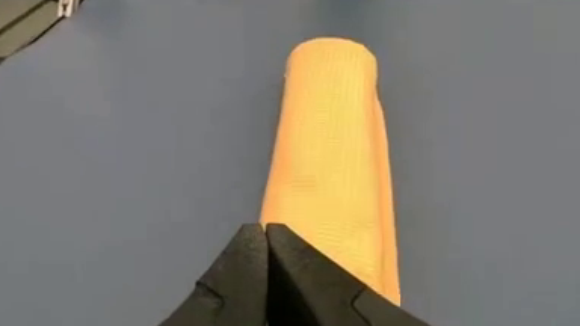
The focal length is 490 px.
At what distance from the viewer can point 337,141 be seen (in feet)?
0.97

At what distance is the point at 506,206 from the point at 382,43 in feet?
0.80

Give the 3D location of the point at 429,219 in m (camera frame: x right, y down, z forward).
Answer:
(0.082, 0.034, 0.305)

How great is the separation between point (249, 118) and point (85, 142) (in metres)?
0.13

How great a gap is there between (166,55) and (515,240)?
0.35 m

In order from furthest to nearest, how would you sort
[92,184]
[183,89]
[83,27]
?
[83,27], [183,89], [92,184]

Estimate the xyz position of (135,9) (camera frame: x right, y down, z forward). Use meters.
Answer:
(-0.197, -0.194, 0.595)

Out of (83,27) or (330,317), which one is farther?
(83,27)

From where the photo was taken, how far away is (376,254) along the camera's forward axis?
0.24 meters

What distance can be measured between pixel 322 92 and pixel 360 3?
0.30 metres

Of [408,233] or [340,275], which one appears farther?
[408,233]

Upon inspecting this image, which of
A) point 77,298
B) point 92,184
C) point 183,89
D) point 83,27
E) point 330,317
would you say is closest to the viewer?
point 330,317

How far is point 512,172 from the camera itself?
0.34 meters

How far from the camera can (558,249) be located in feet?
0.95

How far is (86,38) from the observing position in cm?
52.6

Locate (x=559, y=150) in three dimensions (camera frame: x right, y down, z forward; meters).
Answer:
(0.184, -0.009, 0.365)

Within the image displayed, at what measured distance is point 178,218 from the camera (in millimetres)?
299

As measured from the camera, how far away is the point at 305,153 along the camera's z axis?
0.28m

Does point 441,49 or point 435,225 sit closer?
point 435,225

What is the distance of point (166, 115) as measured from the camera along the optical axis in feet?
1.30

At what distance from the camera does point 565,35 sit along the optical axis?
0.52 meters

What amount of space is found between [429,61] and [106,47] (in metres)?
0.33

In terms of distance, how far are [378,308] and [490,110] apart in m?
0.37
